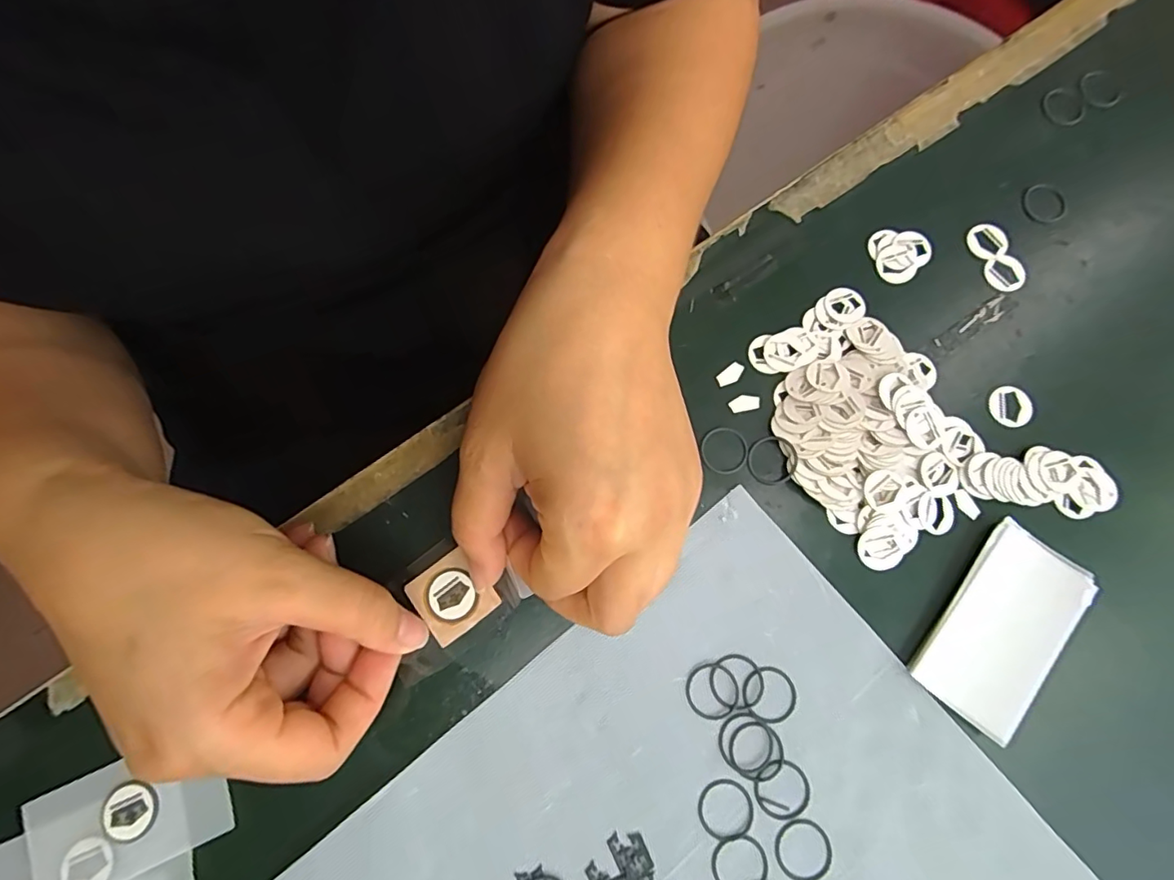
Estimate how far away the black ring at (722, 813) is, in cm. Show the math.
Edges: (725, 778), (725, 841)
Actual size: about 2.4 cm
Size in pixels = 841 - 778 = 63 px
Focal length: about 540 px
Depth = focal length * actual size / size in pixels = 540 * 2.4 / 63 = 20.6 cm
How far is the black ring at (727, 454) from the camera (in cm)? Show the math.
Edges: (699, 448), (748, 448)
Actual size: about 2.1 cm
Size in pixels = 748 - 699 = 49 px
Depth = focal length * actual size / size in pixels = 540 * 2.1 / 49 = 23.1 cm
